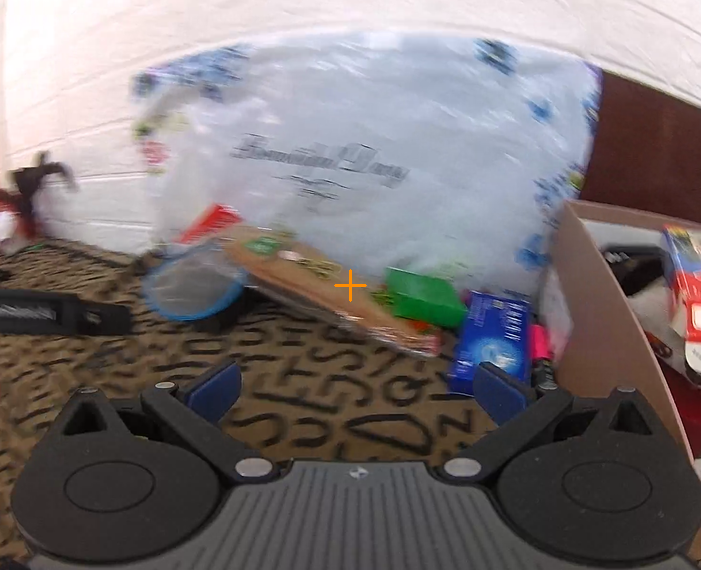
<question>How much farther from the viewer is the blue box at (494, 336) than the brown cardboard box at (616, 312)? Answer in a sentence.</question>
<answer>The distance from the camera to the blue box at (494, 336) minus the distance to the brown cardboard box at (616, 312) comes out to 11.1 cm.</answer>
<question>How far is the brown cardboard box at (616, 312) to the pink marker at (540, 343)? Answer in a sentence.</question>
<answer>The straight-line distance between the brown cardboard box at (616, 312) and the pink marker at (540, 343) is 11.5 cm.</answer>
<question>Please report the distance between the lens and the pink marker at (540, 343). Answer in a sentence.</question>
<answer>The pink marker at (540, 343) lies at roughly 25.1 cm from the camera.</answer>
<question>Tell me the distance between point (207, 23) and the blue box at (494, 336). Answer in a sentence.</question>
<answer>Point (207, 23) and the blue box at (494, 336) are 40.6 cm apart.</answer>
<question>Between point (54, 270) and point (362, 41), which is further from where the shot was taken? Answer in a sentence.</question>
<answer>Seen from the camera, of point (362, 41) and point (54, 270) the further one is point (54, 270).</answer>
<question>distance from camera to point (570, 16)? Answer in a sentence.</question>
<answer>Measured from the camera, point (570, 16) is 19.3 cm away.</answer>
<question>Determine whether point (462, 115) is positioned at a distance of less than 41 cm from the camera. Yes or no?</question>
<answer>yes</answer>
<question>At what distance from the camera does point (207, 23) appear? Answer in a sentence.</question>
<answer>The camera is separated from point (207, 23) by 27.3 cm.</answer>
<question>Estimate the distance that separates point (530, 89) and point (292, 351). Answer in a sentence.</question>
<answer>The straight-line distance between point (530, 89) and point (292, 351) is 27.9 cm.</answer>
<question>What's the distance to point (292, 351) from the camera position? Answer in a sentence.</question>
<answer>Judging by eye, point (292, 351) is 27.4 cm from the camera.</answer>
